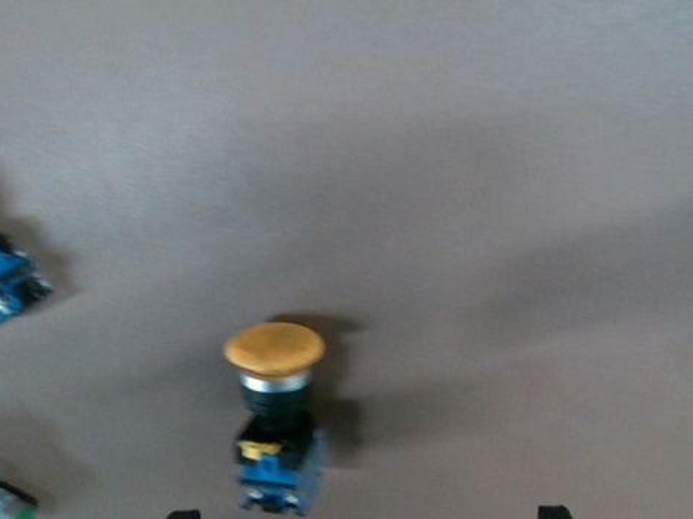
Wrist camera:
Let me know the length of the black-bodied yellow-capped button. Answer in a sentence.
Answer: The longest visible dimension of the black-bodied yellow-capped button is 40 mm.
